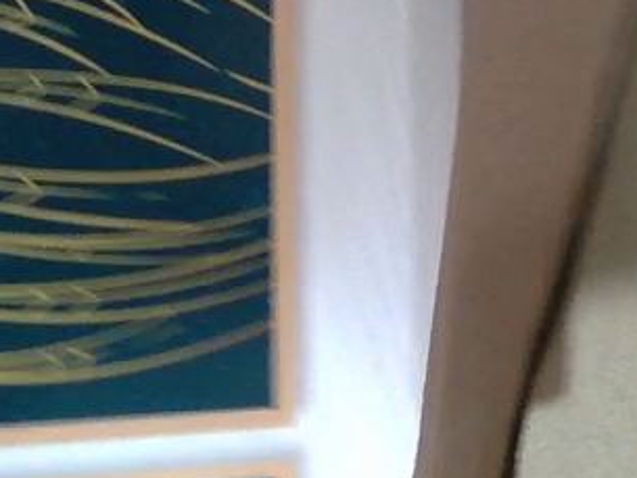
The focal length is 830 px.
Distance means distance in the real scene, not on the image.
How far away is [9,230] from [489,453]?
46.2cm

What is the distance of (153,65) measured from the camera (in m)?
0.51

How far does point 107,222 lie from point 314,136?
0.13 meters

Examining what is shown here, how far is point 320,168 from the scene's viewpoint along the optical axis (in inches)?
20.61

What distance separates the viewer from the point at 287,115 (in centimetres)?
52.0

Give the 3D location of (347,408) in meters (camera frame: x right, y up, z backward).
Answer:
(0.020, -0.107, -0.527)

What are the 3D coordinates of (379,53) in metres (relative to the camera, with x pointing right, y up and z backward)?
(0.040, 0.120, -0.530)

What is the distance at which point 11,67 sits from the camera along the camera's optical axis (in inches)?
19.43

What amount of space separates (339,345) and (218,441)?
0.09 meters

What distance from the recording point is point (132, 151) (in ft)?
1.66

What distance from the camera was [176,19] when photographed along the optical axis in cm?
50.9

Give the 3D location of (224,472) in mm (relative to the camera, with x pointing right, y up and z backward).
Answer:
(-56, -142, -515)

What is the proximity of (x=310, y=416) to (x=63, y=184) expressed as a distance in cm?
20.2

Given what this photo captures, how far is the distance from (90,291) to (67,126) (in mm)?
97

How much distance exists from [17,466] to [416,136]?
1.007ft

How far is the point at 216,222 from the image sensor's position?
51.4cm

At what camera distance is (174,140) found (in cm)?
51.0

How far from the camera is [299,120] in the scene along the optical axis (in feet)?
1.71
